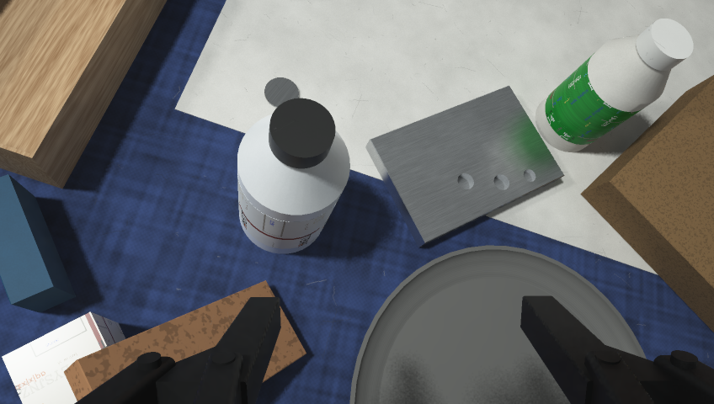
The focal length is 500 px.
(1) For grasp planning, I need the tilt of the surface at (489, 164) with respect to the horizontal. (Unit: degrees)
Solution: 0
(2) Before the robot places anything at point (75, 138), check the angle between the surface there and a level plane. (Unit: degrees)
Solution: 90
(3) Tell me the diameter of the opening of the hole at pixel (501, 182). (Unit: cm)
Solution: 1.2
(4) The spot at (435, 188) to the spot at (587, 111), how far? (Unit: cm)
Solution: 12.3
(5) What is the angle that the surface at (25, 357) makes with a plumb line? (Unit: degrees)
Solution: 90
